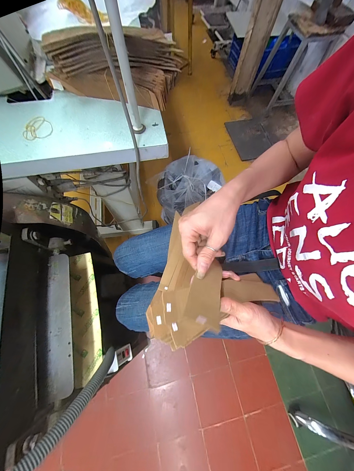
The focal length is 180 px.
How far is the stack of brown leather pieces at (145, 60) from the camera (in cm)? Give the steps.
Edge pixels: (42, 37), (187, 65)
Real size ≈ 30.4 cm
Size in pixels = √((187 - 42)² + (65 - 37)²) = 148 px
Depth = focal length · real size / size in pixels = 180 · 30.4 / 148 = 37.0 cm
